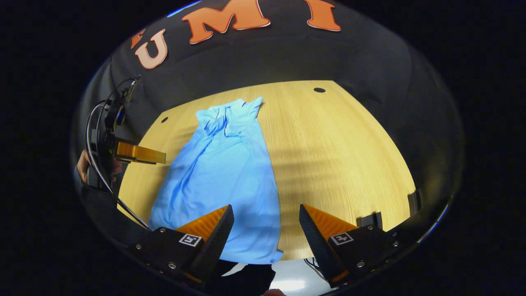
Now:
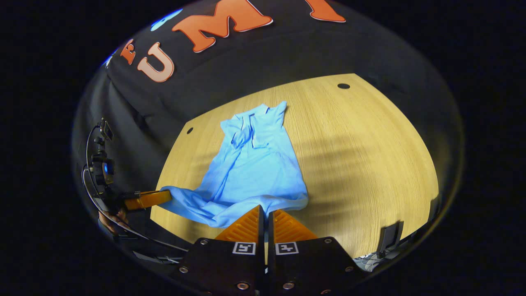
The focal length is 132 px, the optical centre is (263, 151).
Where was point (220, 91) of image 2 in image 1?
[201, 83]
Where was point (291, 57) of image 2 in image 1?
[276, 60]
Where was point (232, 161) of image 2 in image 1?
[203, 148]
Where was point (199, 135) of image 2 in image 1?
[173, 124]
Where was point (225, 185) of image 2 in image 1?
[193, 170]
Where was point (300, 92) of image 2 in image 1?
[276, 92]
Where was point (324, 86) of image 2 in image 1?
[301, 88]
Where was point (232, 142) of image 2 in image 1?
[205, 128]
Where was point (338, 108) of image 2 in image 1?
[311, 107]
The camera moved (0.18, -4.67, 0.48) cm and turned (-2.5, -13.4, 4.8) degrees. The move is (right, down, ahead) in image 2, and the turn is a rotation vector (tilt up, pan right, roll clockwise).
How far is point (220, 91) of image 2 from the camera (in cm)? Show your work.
In image 1: (201, 83)
Lens distortion: too large to triangulate
Depth ~ 58.7 cm
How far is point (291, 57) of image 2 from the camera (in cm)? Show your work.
In image 1: (276, 60)
Lens distortion: too large to triangulate
Depth ~ 40.1 cm
